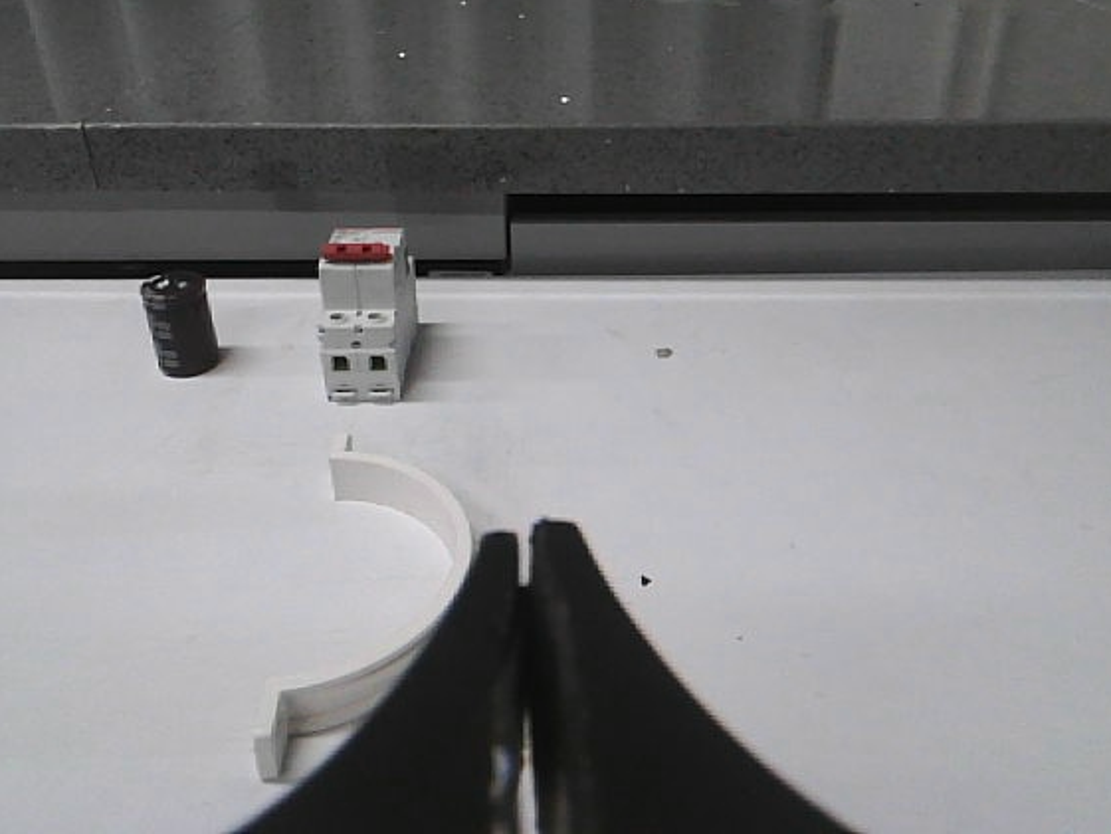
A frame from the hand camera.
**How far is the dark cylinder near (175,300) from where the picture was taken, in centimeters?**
47cm

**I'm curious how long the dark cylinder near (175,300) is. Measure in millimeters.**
52mm

